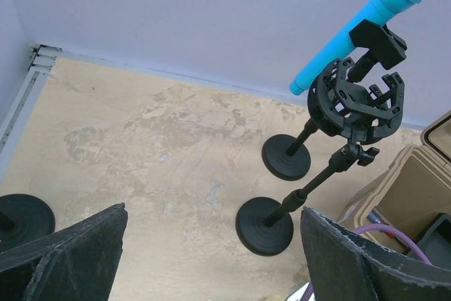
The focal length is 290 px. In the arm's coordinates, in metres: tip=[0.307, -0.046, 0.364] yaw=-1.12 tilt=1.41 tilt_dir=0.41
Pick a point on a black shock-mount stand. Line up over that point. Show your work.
Black shock-mount stand: at (350, 111)
Spot straight below the gripper: (165, 300)
Gap right in the picture: about 0.153 m
Gap up in the picture: about 0.150 m
Picture right, in the arm's axes = (cos(yaw), sin(yaw)) = (cos(-1.12), sin(-1.12)) = (0.436, -0.900)
Picture up, in the arm's axes = (-sin(yaw), cos(yaw)) = (0.900, 0.436)
Move = gap right * picture right + gap up * picture up = 0.153 * (0.436, -0.900) + 0.150 * (0.900, 0.436) = (0.202, -0.072) m
Target = tip + move = (0.307, -0.046) + (0.202, -0.072) = (0.509, -0.118) m
Distance to move = sqrt(0.202^2 + (-0.072)^2) = 0.214 m
Already lined up (within 0.02 m)? 0.214 >= 0.02, so no
